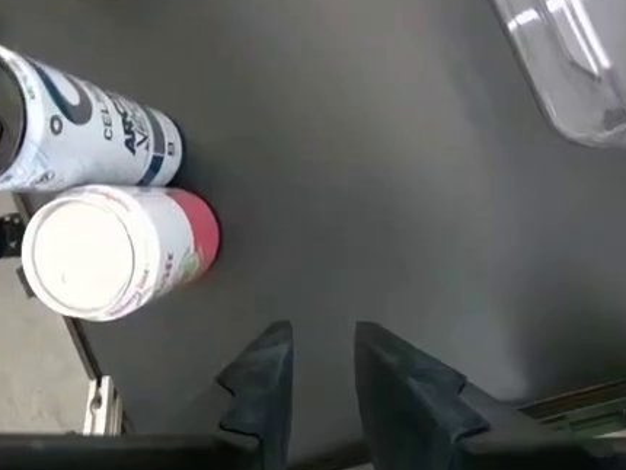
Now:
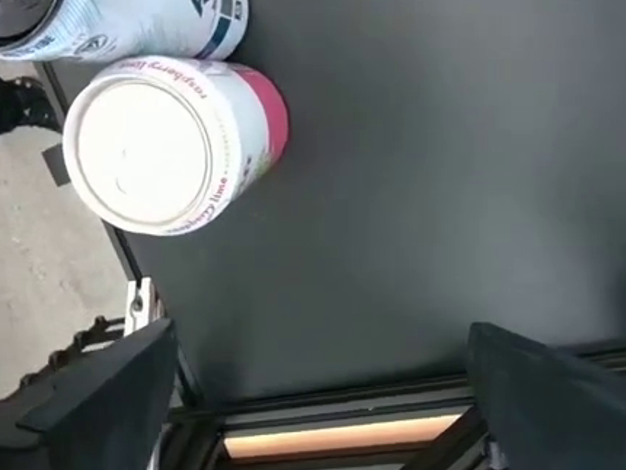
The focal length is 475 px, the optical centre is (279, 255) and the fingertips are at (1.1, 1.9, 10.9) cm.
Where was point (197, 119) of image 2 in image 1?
[125, 228]
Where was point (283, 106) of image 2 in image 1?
[213, 219]
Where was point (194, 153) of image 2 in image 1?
[122, 254]
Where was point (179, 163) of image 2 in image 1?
[110, 261]
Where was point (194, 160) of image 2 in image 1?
[122, 259]
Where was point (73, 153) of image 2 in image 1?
[30, 258]
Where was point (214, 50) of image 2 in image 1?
[153, 179]
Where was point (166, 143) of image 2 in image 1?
[101, 246]
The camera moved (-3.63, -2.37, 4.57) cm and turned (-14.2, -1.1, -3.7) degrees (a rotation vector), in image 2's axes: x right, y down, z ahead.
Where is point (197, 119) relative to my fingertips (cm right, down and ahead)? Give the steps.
Same point in image 1: (125, 228)
Lens distortion: small
Without the rotation = (125, 228) rotated by (14.2, 1.1, 3.7) degrees = (134, 96)
Shift in x = 134 - 197 = -63 px
Pixels from centre = 134 - 279 = -145 px
Depth = (focal length * move right - pixels from centre * move ahead) / shift = (475 * (-3.63) - (-145) * 4.57) / (-63) = (-1724.25 - (-662.65)) / (-63) = -1061.6 / (-63) = 16.9 cm
Right of the camera = (x - centre x) * depth / focal length = (197 - 279) * 16.9 / 475 = -2.9 cm
Down from the camera = (y - centre y) * depth / focal length = (119 - 255) * 16.9 / 475 = -4.8 cm
From the fingertips = (right, down, depth) - fingertips = (-2.9, -4.8, 16.9) - (1.1, 1.9, 10.9) = (-4.0, -6.7, 6.0) cm
Between the fingers? no
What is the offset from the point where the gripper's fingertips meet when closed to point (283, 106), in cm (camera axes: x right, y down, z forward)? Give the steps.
Same point in image 1: (213, 219)
Lens distortion: small
Without the rotation = (213, 219) rotated by (14.2, 1.1, 3.7) degrees = (226, 92)
Shift in x = 226 - 283 = -57 px
Pixels from centre = 226 - 279 = -53 px
Depth = (focal length * move right - pixels from centre * move ahead) / shift = (475 * (-3.63) - (-53) * 4.57) / (-57) = (-1724.25 - (-242.21)) / (-57) = -1482.04 / (-57) = 26.0 cm
Right of the camera = (x - centre x) * depth / focal length = (283 - 279) * 26.0 / 475 = 0.2 cm
Down from the camera = (y - centre y) * depth / focal length = (106 - 255) * 26.0 / 475 = -8.2 cm
From the fingertips = (right, down, depth) - fingertips = (0.2, -8.2, 26.0) - (1.1, 1.9, 10.9) = (-0.9, -10.1, 15.1) cm
Between the fingers? no
